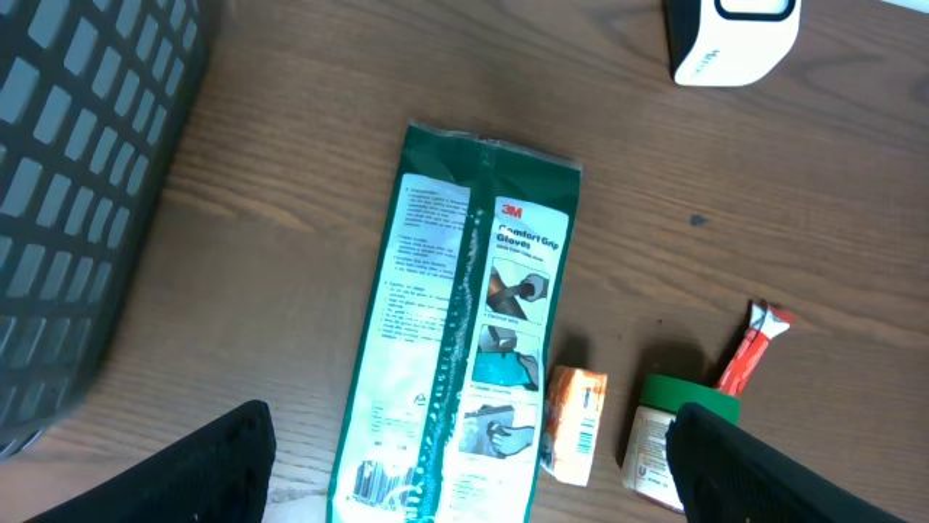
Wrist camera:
Teleop check — nudging the hand 0.3 m forward, would it still be short of the green-lidded jar near <669, 391>? -> no
Along the tool's up/down axis, how far is the green glove package near <437, 455> from the gripper's pointing line? -> down 0.179 m
Is the green glove package near <437, 455> found on the right side of the jaws from the camera's view? -> no
Along the approach axis, how far is the small orange box near <575, 398> ahead of the jaws? -> 0.177 m
Which side of the fingers is the green-lidded jar near <669, 391> on, and how far over? -> right 0.150 m
